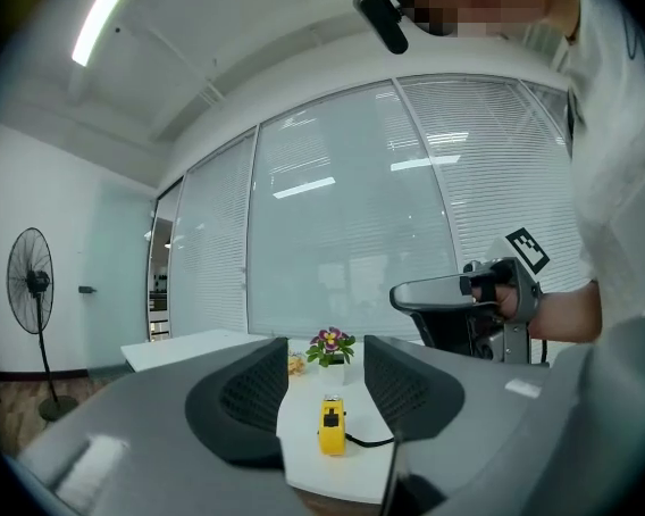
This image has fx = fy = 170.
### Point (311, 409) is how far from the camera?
Somewhere near 31.5 centimetres.

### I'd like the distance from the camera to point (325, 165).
Roughly 90.1 centimetres from the viewpoint.

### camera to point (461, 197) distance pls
62.0 centimetres, roughly.

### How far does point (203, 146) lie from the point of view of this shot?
147.7 centimetres, roughly.

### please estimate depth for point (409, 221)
Depth: 70.4 centimetres.

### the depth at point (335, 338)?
Approximately 41.1 centimetres.

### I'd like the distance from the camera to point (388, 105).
I'd say 80.8 centimetres.

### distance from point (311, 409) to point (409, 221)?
Around 76.3 centimetres.

